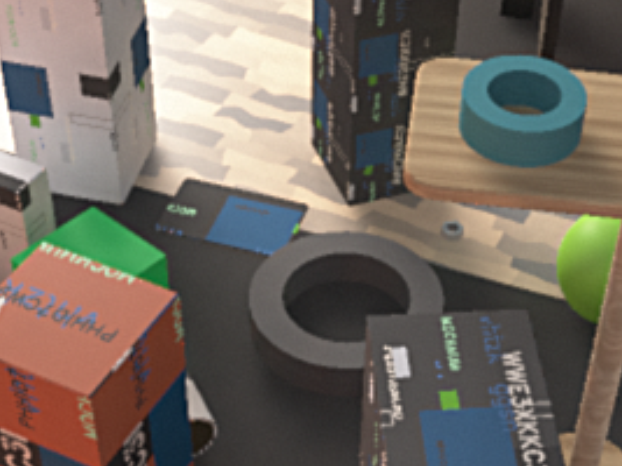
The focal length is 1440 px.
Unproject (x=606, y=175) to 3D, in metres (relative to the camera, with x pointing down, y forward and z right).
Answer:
(-0.024, 0.594, 0.123)

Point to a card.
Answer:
(231,217)

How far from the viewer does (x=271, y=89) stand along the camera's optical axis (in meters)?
1.037

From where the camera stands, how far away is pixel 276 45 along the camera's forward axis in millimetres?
1078

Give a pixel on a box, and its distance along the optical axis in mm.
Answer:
(80, 434), 593 mm

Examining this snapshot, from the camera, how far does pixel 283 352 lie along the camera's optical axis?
32.16 inches

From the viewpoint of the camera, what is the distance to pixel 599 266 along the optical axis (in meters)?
0.822

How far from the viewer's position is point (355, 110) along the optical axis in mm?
891

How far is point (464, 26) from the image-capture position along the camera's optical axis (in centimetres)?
108.3

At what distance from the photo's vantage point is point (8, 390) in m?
0.598

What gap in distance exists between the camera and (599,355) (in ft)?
2.283
